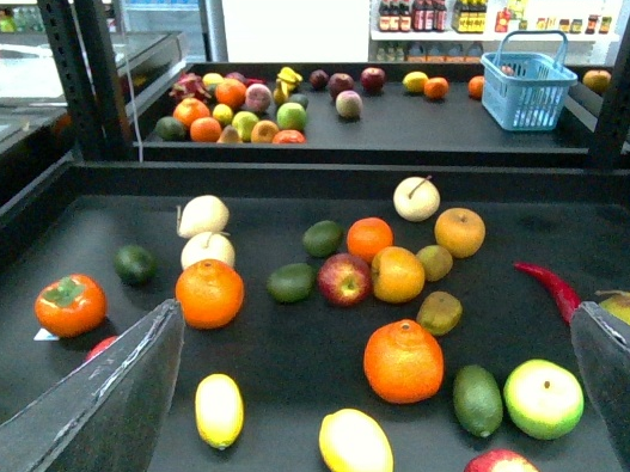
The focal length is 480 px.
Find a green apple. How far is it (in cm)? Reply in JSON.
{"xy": [544, 399], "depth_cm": 51.8}
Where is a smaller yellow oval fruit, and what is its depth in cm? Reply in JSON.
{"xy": [218, 410], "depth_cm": 53.0}
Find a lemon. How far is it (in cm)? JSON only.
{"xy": [358, 448], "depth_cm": 48.9}
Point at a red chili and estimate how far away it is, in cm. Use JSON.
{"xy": [550, 284], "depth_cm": 73.4}
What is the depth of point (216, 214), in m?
0.848
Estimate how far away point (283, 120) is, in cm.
127.7
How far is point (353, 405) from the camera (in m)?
0.573
